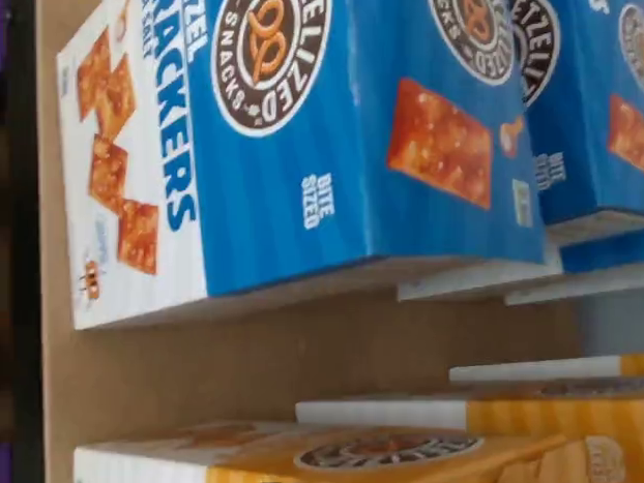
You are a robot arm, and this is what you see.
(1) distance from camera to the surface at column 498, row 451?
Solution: 152 millimeters, roughly.
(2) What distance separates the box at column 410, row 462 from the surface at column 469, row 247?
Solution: Roughly 55 millimeters in a straight line.
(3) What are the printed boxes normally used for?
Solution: Packaging snack food
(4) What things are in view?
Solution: Several blue and white snack boxes and some yellow and white boxes on a brown surface.
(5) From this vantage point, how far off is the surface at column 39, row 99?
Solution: Looks like 322 millimeters.
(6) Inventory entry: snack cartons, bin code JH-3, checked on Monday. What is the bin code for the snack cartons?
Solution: JH-3
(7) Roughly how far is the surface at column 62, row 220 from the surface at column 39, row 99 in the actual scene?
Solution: 64 millimeters
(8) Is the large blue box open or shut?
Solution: It looks shut
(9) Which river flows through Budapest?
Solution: The Danube flows through Budapest.
